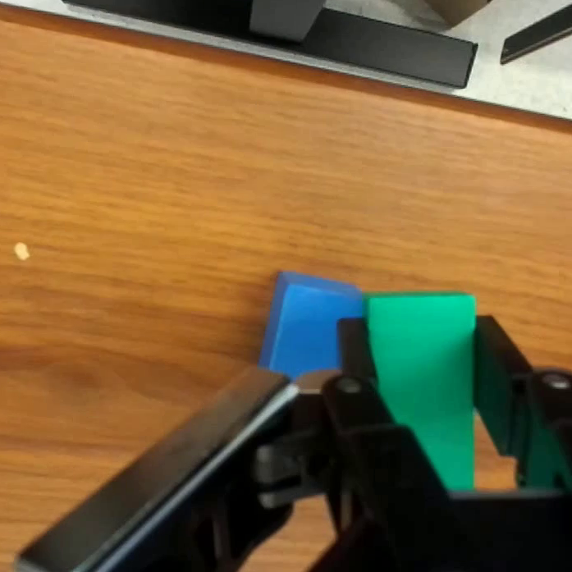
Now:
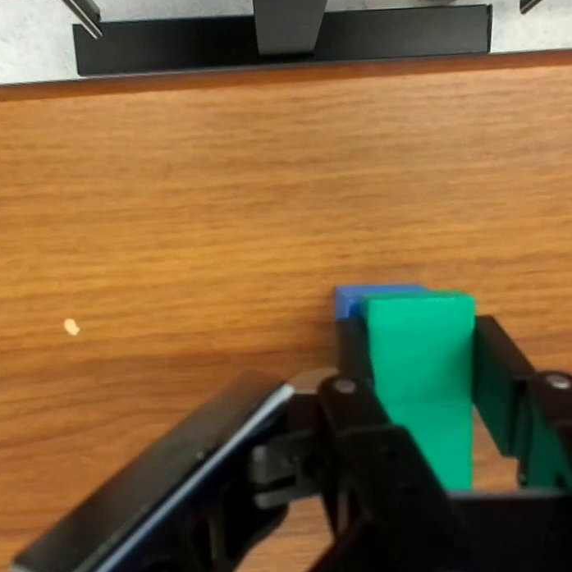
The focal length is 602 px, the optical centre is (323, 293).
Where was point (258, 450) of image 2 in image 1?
on the gripper
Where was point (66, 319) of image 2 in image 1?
[17, 243]
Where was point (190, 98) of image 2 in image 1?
[186, 67]
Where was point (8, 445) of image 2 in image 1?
out of view
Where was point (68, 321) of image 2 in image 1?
[19, 245]
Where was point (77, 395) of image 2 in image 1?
[12, 317]
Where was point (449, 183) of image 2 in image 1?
[401, 202]
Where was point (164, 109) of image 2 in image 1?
[159, 70]
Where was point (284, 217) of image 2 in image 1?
[247, 197]
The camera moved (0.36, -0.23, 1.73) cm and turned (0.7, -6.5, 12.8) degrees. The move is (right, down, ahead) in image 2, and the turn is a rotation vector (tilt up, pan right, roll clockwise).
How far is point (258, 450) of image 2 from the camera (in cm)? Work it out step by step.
Same point in image 1: it moves with the camera, so can't triangulate
Estimated depth ≈ 10.9 cm
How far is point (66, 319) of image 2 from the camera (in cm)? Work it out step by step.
Same point in image 1: (17, 243)
Lens distortion: small
Corrected for the turn = (17, 243) rotated by (-0.7, 6.5, -12.8) degrees = (96, 311)
Shift in x = 96 - 66 = 30 px
Pixels from centre = 96 - 323 = -227 px
Depth = (focal length * move right - pixels from centre * move ahead) / shift = (602 * 0.36 - (-227) * 1.73) / 30 = (216.72 - (-392.71)) / 30 = 609.43 / 30 = 20.3 cm
